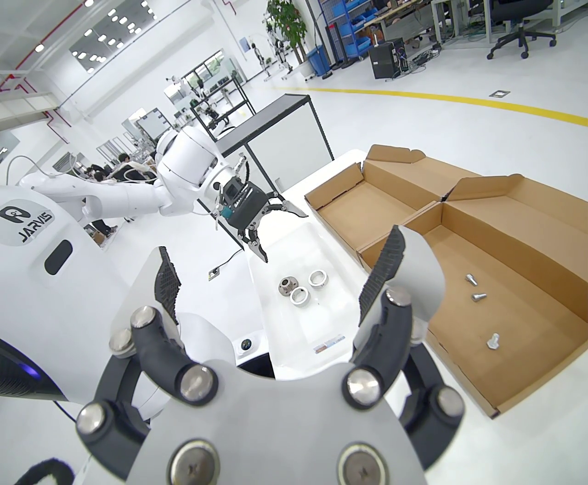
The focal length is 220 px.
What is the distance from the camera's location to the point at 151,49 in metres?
4.21

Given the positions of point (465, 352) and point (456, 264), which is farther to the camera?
point (456, 264)

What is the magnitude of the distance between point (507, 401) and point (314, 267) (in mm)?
427

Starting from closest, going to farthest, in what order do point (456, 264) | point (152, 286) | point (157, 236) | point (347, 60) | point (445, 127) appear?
point (152, 286), point (456, 264), point (445, 127), point (157, 236), point (347, 60)

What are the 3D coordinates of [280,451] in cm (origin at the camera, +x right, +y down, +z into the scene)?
(0.0, 4.8, 4.7)

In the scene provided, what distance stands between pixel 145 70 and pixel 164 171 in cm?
583.8

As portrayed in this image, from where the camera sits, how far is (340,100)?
3.58 meters

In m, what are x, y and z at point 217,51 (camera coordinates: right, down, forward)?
(-1.299, -3.760, 4.291)

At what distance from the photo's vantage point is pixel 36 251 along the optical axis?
28.9 cm

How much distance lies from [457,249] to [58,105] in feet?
23.58

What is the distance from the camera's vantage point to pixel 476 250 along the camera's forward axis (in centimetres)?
42.1

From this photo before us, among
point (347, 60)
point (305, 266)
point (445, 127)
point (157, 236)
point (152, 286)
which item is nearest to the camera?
point (152, 286)

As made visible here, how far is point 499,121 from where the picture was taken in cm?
157.8

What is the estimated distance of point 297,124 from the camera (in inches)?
37.69

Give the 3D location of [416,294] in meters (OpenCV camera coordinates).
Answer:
(0.049, 0.021, 0.078)

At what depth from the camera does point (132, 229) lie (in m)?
4.33

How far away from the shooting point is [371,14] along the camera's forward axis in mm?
3376

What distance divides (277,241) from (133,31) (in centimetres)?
602.7

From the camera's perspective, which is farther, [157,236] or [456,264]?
[157,236]

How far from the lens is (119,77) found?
437.2 cm

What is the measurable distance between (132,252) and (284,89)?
4081mm

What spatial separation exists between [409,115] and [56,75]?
6722 mm
